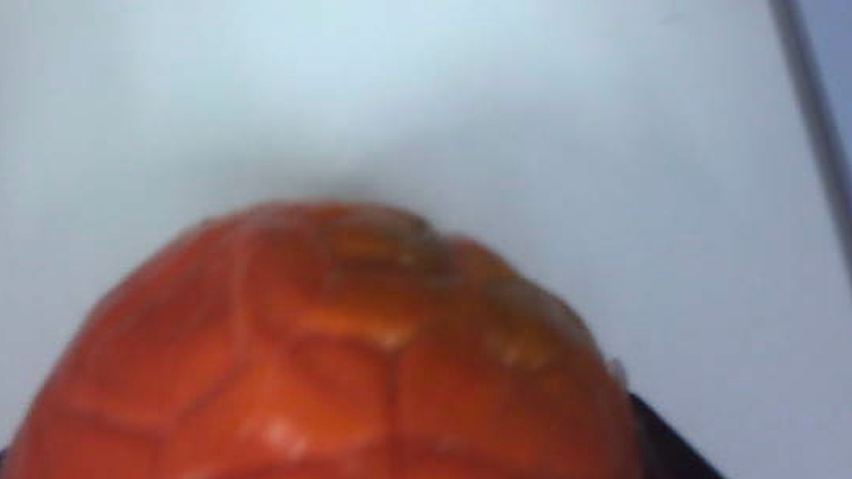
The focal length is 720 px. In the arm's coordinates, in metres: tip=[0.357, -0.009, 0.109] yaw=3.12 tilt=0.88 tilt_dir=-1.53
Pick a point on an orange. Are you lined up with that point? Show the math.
Orange: at (312, 359)
Going straight down, the gripper lands at: (341, 428)
Error right in the picture ≈ 0.003 m
Error up in the picture ≈ 0.006 m
Picture right, in the arm's axes = (cos(yaw), sin(yaw)) = (cos(3.12), sin(3.12)) = (-1.000, 0.022)
Picture up, in the arm's axes = (-sin(yaw), cos(yaw)) = (-0.022, -1.000)
Move = error right × picture right + error up × picture up = 0.003 × (-1.000, 0.022) + 0.006 × (-0.022, -1.000) = (-0.003, -0.006) m
Goal = tip + move = (0.357, -0.009) + (-0.003, -0.006) = (0.354, -0.015) m
Distance to move = √((-0.003)² + (-0.006)²) = 0.007 m
Lined up (within 0.02 m)? 0.007 < 0.02, so yes
